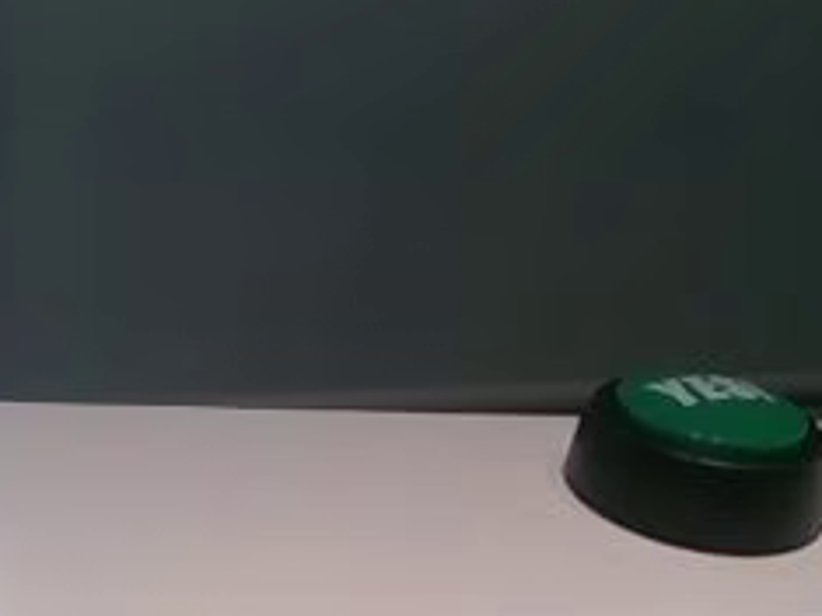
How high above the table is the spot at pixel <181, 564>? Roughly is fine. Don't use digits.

Zero centimetres

